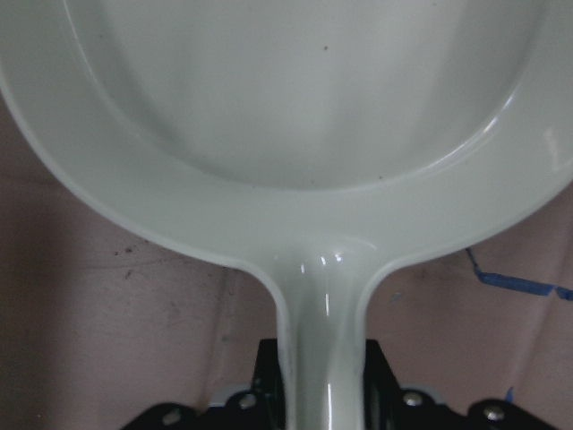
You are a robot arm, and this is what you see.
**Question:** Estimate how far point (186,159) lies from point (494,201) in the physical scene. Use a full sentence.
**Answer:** Point (494,201) and point (186,159) sit about 128 millimetres from each other.

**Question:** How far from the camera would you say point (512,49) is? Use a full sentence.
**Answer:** Point (512,49) has a depth from the camera of 174 millimetres.

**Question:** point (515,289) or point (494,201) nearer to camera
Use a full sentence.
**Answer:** Comparing point (515,289) with point (494,201), the nearer to the camera is point (494,201).

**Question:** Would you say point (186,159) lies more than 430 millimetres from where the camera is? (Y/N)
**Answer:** N.

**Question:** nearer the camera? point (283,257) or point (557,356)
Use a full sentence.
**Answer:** Between point (557,356) and point (283,257), the nearer to the camera turns out to be point (283,257).

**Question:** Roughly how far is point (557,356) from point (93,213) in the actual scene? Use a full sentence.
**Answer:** The straight-line distance between point (557,356) and point (93,213) is 388 millimetres.

